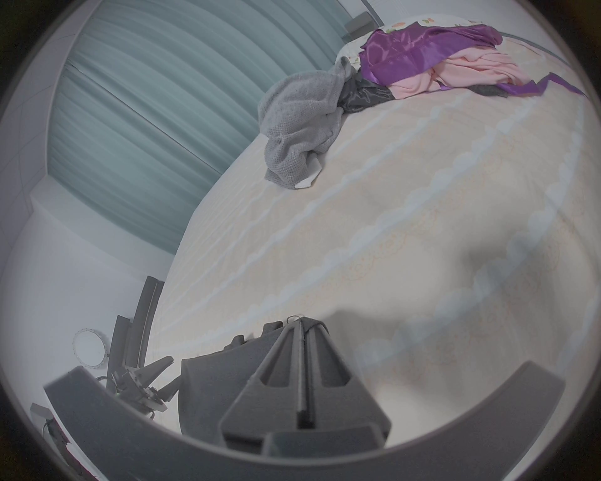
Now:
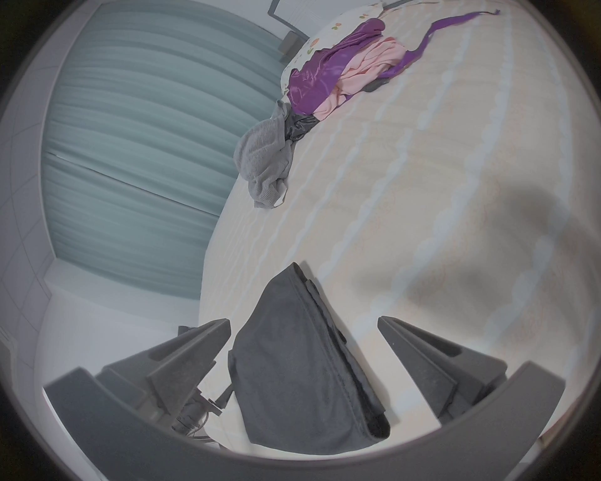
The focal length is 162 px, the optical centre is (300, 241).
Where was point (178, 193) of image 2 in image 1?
[185, 139]
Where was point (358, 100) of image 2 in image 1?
[464, 96]
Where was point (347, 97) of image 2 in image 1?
[443, 87]
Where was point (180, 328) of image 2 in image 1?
[149, 278]
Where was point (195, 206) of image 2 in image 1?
[199, 158]
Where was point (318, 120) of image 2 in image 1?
[394, 97]
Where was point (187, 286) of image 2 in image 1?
[168, 238]
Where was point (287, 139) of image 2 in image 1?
[339, 106]
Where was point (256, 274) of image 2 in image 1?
[238, 276]
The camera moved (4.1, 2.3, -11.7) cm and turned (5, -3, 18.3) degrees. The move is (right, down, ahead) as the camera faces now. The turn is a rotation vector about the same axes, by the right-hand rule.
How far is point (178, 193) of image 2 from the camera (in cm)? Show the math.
Match in image 1: (185, 139)
Lens distortion: too large to triangulate
Depth by eye ≈ 128.1 cm
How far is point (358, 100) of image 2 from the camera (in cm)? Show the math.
Match in image 1: (464, 96)
Lens distortion: too large to triangulate
Depth by eye ≈ 22.4 cm
